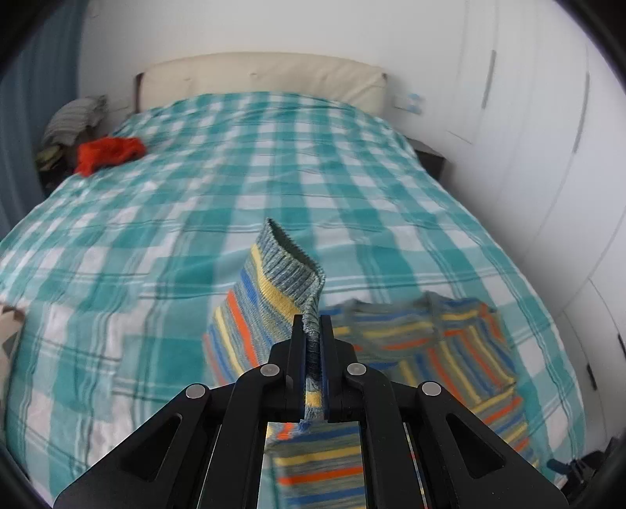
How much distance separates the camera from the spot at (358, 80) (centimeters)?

114.4 centimeters

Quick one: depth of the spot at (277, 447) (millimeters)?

193 millimeters

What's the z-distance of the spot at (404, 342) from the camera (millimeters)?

305 millimeters

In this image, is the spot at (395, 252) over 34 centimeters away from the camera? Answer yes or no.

yes

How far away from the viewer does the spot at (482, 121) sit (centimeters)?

108.5 centimeters

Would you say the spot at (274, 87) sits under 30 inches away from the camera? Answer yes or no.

no

